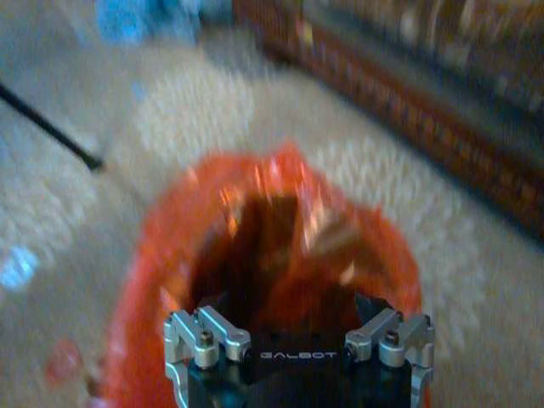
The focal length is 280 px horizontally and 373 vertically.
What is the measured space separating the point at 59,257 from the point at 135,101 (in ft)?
1.40

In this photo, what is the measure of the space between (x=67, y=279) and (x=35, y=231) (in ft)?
0.46

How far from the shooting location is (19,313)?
0.53m

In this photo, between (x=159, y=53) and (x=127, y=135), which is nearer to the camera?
(x=127, y=135)

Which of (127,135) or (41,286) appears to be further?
(127,135)

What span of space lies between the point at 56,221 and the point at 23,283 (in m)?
0.12

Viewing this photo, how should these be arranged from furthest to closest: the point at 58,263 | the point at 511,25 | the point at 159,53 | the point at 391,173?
the point at 159,53 → the point at 391,173 → the point at 58,263 → the point at 511,25

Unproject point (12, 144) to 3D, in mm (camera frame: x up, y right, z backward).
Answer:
(132, -711, -744)

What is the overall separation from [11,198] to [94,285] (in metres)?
0.31

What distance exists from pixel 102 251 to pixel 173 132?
1.041 ft

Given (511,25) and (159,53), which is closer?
(511,25)

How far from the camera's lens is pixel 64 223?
2.056 feet

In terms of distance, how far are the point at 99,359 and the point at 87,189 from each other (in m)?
0.34

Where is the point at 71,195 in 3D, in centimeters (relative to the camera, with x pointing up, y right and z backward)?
(2.7, -49.4, -66.7)

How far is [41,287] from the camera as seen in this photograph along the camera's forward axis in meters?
0.55

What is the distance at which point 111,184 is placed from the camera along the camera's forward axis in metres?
0.69

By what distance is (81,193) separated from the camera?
67.1cm

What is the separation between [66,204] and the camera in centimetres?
65.3

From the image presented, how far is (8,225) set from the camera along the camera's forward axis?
619 millimetres

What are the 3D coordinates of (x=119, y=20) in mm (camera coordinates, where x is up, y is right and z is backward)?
(498, -546, -962)

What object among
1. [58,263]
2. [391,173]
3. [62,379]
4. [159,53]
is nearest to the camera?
[62,379]

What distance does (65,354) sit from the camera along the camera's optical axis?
49.4cm

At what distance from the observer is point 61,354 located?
1.618 feet
